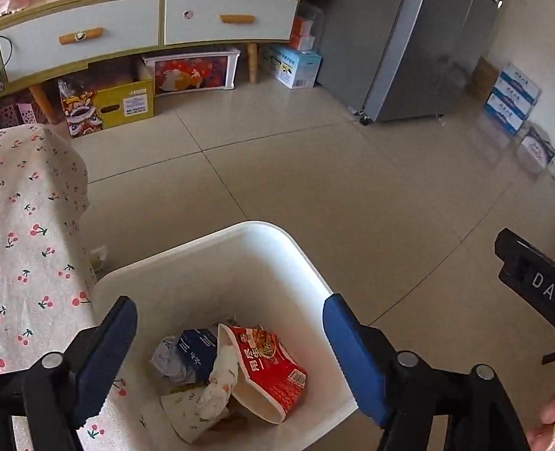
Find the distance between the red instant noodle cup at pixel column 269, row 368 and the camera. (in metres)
I'd estimate 0.350 metres.
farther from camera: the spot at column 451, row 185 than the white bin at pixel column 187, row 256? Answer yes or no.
yes
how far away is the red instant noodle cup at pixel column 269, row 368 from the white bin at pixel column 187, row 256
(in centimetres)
18.4 centimetres
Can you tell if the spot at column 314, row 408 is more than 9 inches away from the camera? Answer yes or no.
yes
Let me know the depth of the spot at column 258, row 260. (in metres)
It's about 0.346 metres away.
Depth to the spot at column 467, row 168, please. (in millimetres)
Roughly 1132 millimetres from the viewpoint.
